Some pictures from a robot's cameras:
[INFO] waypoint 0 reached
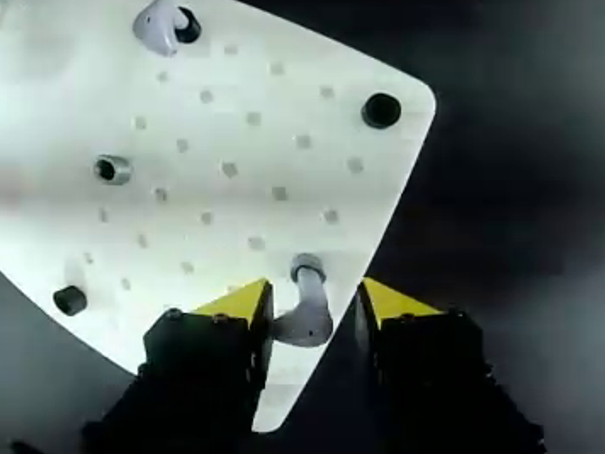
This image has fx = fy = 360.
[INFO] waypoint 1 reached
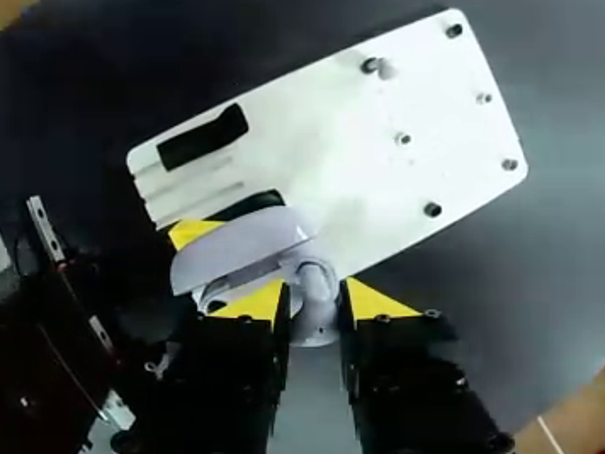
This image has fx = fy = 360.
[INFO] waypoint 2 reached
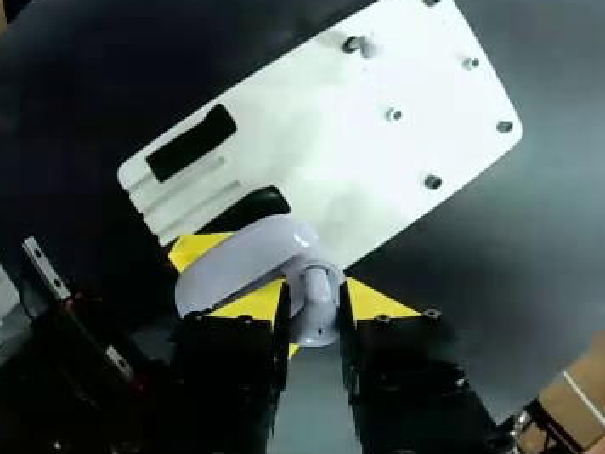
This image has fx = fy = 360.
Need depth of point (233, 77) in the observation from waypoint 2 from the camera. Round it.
24 centimetres

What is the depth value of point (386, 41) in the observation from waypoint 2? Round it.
24 centimetres

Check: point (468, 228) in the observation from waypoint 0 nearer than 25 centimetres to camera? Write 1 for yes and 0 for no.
1

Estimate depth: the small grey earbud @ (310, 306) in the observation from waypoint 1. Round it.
12 centimetres

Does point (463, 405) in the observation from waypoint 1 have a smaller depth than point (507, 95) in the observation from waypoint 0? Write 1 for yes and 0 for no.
1

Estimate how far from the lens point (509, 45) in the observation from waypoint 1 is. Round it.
25 centimetres

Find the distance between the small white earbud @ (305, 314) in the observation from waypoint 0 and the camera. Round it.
10 centimetres

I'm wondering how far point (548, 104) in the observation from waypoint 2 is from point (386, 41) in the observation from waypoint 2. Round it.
17 centimetres

